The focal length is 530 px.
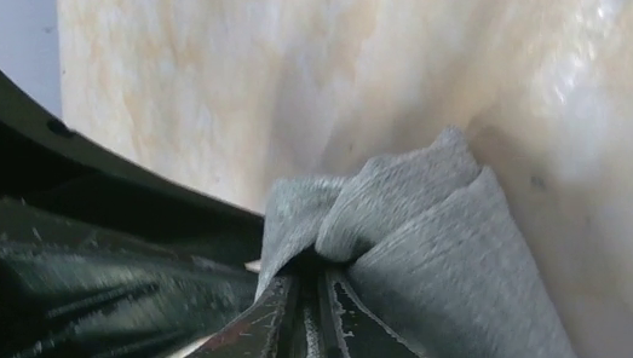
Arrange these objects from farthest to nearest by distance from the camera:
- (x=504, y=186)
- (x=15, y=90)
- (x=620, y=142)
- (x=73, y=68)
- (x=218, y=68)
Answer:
(x=73, y=68) > (x=218, y=68) > (x=15, y=90) > (x=504, y=186) > (x=620, y=142)

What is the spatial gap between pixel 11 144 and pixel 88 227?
0.039 m

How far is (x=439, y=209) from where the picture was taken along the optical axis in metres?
0.112

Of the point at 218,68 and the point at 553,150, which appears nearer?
the point at 553,150

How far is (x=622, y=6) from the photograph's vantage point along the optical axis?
9.4 cm

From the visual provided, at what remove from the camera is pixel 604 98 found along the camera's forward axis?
9.9 centimetres

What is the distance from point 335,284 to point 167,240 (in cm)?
7.2

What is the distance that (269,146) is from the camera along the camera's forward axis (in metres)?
0.204

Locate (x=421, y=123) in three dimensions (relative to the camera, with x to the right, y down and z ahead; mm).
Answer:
(28, -14, 138)

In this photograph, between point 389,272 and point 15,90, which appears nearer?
point 389,272

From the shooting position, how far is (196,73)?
249 mm

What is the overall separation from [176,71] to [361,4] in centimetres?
14.6

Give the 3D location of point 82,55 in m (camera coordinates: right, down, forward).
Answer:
(-0.185, -0.098, 0.419)

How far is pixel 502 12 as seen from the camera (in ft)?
0.372

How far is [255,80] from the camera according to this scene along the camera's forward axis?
0.205 m

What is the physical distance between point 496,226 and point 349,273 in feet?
0.119

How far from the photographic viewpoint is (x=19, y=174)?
15.8 centimetres

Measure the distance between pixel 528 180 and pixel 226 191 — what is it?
155 mm

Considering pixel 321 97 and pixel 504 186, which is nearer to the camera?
pixel 504 186

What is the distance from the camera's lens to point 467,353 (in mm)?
113

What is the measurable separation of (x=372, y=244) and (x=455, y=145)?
0.098 ft

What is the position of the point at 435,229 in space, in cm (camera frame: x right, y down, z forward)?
(2.6, 1.1, 11.2)

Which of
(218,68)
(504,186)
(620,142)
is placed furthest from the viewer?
(218,68)
